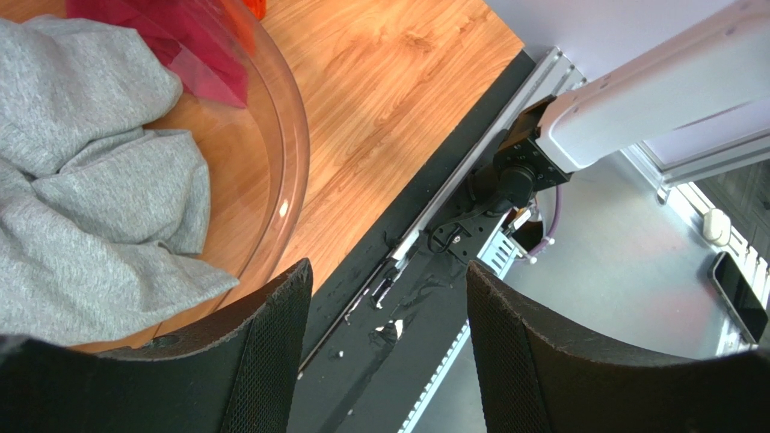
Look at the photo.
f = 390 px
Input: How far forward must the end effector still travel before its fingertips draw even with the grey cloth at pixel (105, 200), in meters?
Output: 0.096 m.
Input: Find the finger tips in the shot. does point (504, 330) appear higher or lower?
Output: Lower.
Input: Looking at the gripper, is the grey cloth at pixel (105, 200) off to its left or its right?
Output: Left.
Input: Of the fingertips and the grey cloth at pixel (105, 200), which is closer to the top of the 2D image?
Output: The grey cloth at pixel (105, 200).
